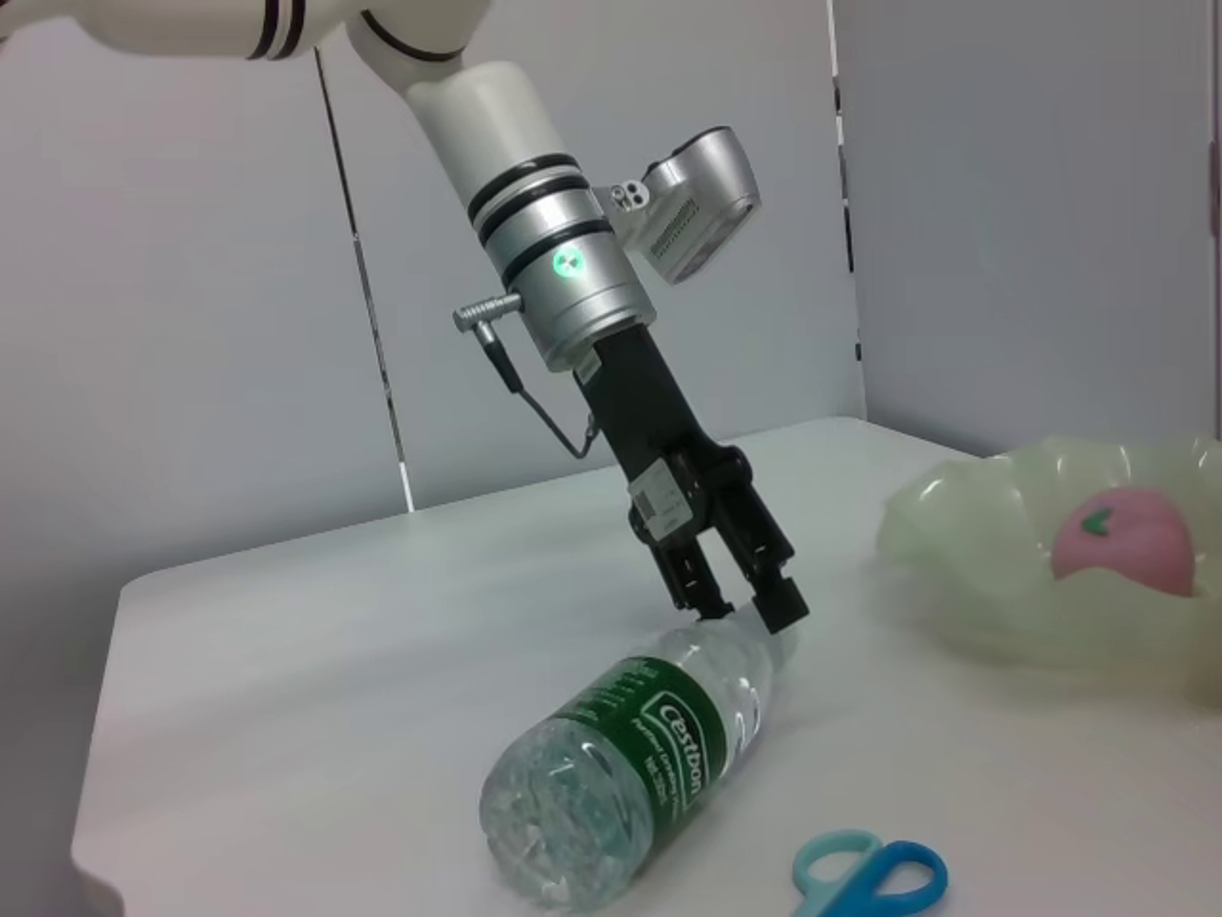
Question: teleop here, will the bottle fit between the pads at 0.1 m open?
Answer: Yes

